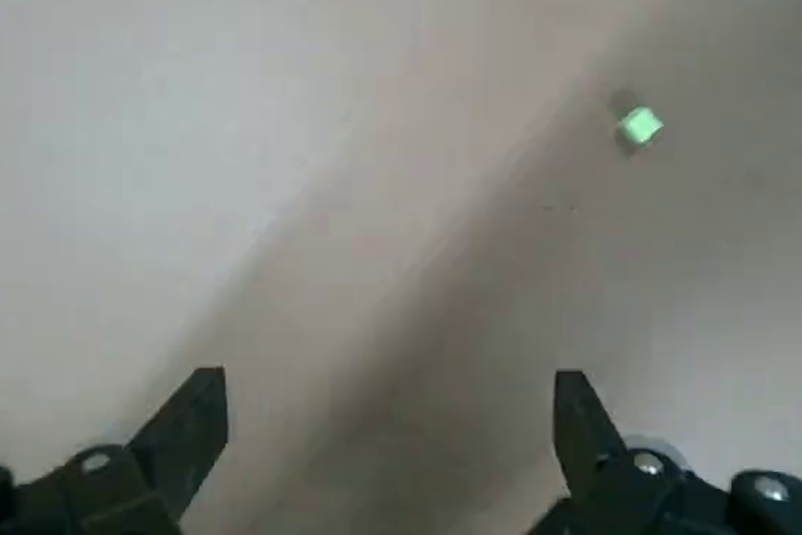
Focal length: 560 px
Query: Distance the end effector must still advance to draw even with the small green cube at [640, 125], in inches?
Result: 12.4 in
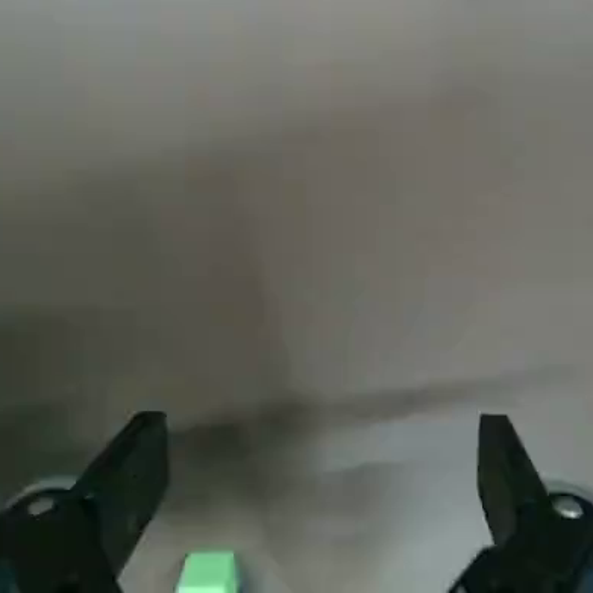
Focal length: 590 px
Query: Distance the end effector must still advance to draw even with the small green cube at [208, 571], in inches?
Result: 2.8 in
